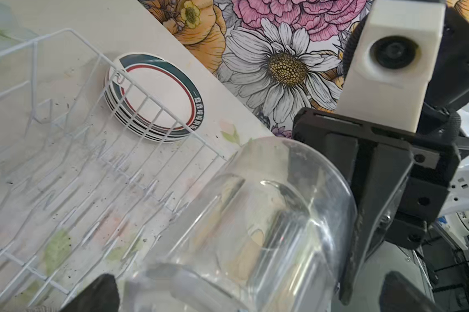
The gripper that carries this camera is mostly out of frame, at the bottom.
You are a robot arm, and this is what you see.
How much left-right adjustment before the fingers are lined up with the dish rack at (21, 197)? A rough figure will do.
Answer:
Left 10 inches
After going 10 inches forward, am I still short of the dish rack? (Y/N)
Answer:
N
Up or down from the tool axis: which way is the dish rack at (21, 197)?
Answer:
Down
